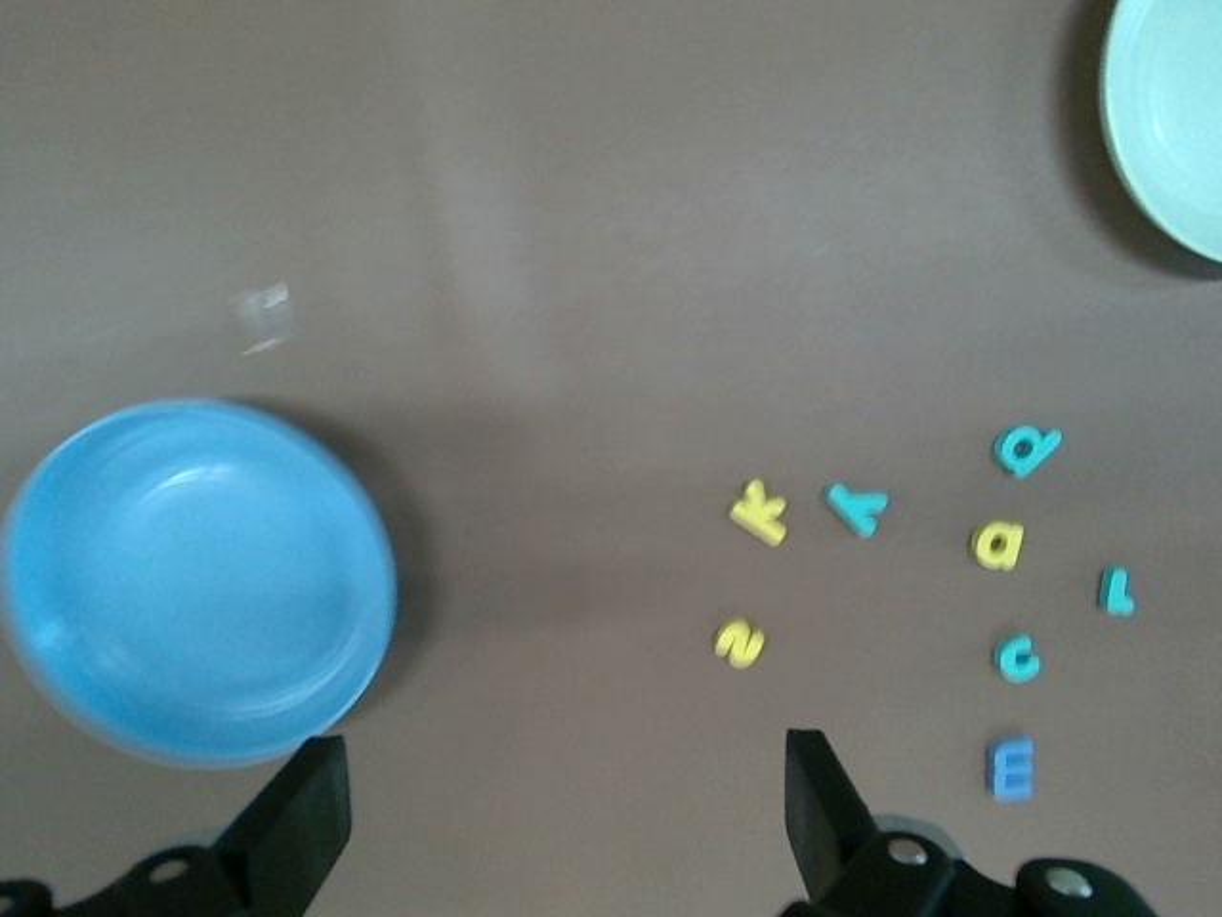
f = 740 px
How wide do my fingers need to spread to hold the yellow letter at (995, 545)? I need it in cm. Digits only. 2.7
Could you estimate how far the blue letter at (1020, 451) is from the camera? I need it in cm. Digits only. 40.9
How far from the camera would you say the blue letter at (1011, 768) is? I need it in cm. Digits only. 44.2
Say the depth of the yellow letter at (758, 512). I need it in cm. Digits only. 40.8
